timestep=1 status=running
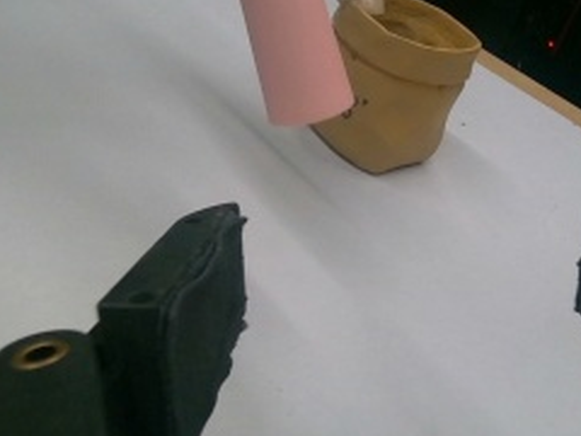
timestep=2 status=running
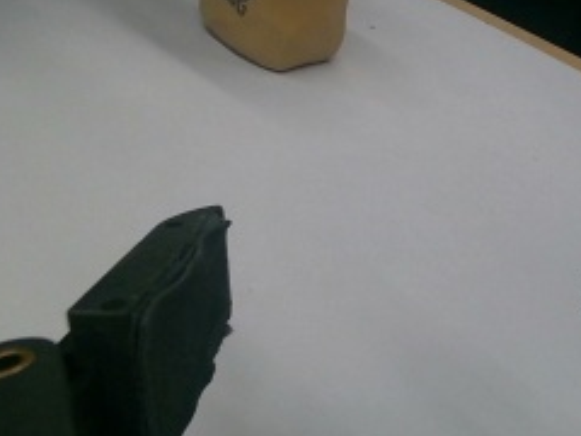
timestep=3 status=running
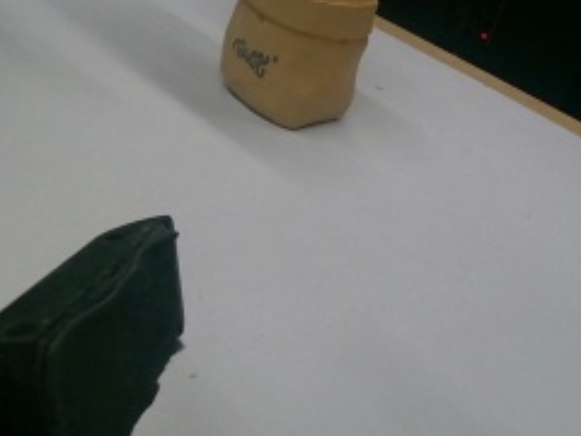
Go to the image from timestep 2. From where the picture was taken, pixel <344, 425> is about 15 centimeters away.
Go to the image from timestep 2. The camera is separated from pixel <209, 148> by 23 centimeters.
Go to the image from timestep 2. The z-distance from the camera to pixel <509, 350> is 17 centimeters.
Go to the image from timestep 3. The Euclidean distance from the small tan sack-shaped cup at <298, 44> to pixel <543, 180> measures 18 centimeters.
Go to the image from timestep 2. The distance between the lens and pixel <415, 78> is 32 centimeters.
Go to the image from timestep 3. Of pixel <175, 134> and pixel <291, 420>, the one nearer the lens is pixel <291, 420>.
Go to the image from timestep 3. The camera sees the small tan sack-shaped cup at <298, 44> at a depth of 28 centimeters.
